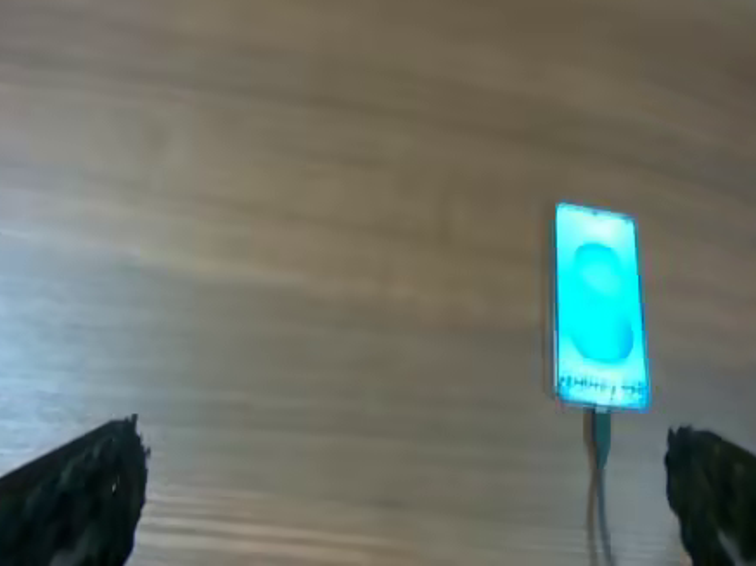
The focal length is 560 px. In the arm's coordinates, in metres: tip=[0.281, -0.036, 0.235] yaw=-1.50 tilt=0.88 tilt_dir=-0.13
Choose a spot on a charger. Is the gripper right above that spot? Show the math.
Charger: at (602, 431)
Spot straight below the gripper: (310, 482)
Offset right in the image: about 0.192 m
Offset up in the image: about 0.034 m
Image right, in the arm's axes = (cos(yaw), sin(yaw)) = (cos(-1.50), sin(-1.50)) = (0.071, -0.997)
Image up, in the arm's axes = (-sin(yaw), cos(yaw)) = (0.997, 0.071)
Move = offset right * image right + offset up * image up = 0.192 * (0.071, -0.997) + 0.034 * (0.997, 0.071) = (0.048, -0.189) m
Target = tip + move = (0.281, -0.036) + (0.048, -0.189) = (0.329, -0.225) m
Distance to move = sqrt(0.048^2 + (-0.189)^2) = 0.195 m
Lined up (within 0.02 m)? 0.195 >= 0.02, so no
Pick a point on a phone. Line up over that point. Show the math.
Phone: at (601, 307)
Spot straight below the gripper: (310, 482)
Offset right in the image: about 0.199 m
Offset up in the image: about 0.120 m
Image right, in the arm's axes = (cos(yaw), sin(yaw)) = (cos(-1.50), sin(-1.50)) = (0.071, -0.997)
Image up, in the arm's axes = (-sin(yaw), cos(yaw)) = (0.997, 0.071)
Move = offset right * image right + offset up * image up = 0.199 * (0.071, -0.997) + 0.120 * (0.997, 0.071) = (0.134, -0.190) m
Target = tip + move = (0.281, -0.036) + (0.134, -0.190) = (0.415, -0.226) m
Distance to move = sqrt(0.134^2 + (-0.190)^2) = 0.232 m
Already lined up (within 0.02 m)? 0.232 >= 0.02, so no
